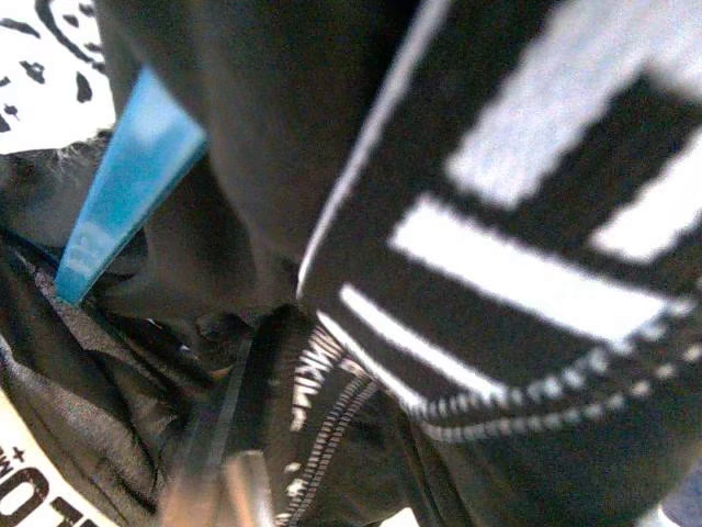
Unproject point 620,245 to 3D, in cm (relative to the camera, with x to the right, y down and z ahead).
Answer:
(5.0, -0.2, 8.2)

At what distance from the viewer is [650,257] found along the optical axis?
0.265 ft

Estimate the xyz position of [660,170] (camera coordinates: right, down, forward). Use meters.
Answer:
(0.053, -0.015, 0.075)

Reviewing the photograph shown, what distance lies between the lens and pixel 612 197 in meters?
0.08

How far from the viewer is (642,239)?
0.264ft

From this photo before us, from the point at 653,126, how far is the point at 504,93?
0.03 m

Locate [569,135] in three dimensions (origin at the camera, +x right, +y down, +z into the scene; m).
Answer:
(0.039, -0.022, 0.079)

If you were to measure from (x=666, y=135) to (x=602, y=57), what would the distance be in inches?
0.65

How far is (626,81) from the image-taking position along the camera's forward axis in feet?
0.24

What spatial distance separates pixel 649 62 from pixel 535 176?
0.02 m

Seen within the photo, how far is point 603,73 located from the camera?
0.07m

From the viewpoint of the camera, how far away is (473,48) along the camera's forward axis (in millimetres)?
79

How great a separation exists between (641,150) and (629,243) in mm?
17

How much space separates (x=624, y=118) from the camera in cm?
7.4

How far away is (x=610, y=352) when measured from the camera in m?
0.08

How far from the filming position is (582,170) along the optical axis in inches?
3.14
